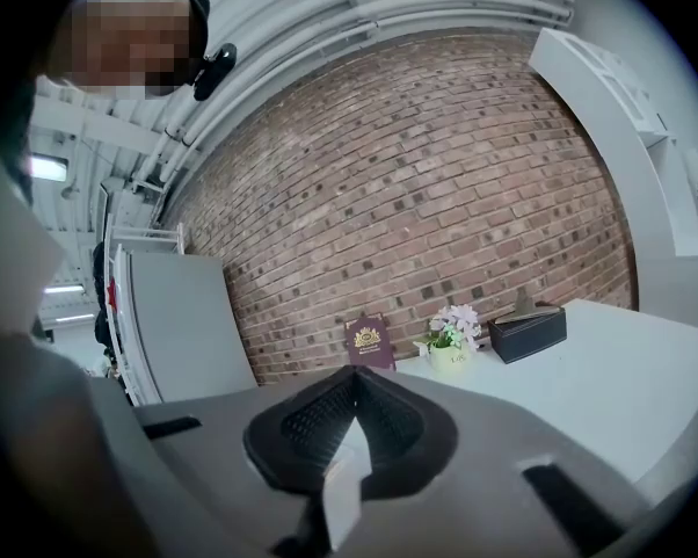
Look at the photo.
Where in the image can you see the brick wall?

(445, 185)

